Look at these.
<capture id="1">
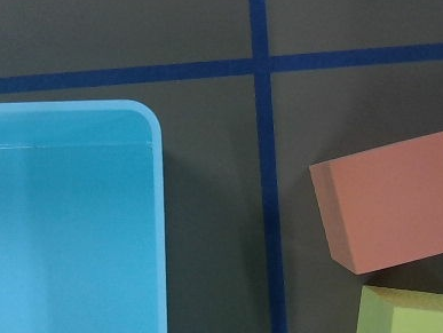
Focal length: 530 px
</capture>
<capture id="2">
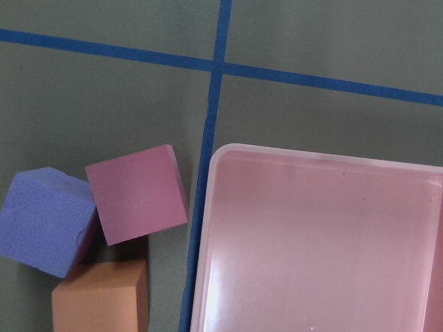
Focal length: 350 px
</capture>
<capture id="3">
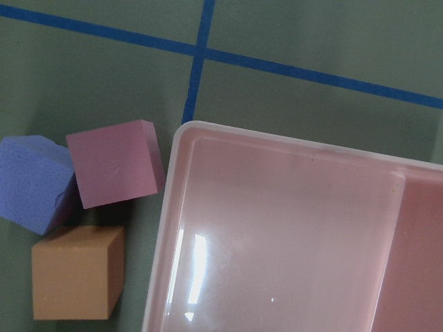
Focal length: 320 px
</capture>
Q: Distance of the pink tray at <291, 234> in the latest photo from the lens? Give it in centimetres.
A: It's 32.5 centimeters away.
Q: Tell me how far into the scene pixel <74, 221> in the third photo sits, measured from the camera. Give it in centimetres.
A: Around 31.1 centimeters.
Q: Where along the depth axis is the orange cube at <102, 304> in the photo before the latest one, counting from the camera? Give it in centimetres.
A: Estimated at 25.5 centimeters.
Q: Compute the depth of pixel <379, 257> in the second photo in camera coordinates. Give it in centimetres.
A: It's 32.9 centimeters away.
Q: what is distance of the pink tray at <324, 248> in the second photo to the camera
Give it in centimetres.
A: Depth: 32.4 centimeters.
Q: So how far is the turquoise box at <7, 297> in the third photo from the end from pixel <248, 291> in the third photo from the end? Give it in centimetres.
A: Around 15.3 centimeters, point to point.
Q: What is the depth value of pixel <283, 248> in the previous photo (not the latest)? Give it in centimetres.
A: 32.1 centimeters.
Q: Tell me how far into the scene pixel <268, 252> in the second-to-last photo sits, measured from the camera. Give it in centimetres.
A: Maybe 32.0 centimeters.
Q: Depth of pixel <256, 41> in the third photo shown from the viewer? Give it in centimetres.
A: Roughly 30.4 centimeters.
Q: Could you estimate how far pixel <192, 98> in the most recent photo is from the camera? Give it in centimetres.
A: Somewhere near 30.6 centimeters.
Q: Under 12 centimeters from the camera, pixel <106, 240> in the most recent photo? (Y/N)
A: N.
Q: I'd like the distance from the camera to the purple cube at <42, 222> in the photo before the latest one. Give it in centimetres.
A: The depth is 24.8 centimeters.
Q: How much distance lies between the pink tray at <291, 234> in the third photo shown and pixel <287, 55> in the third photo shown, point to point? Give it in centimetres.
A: Estimated: 17.8 centimeters.
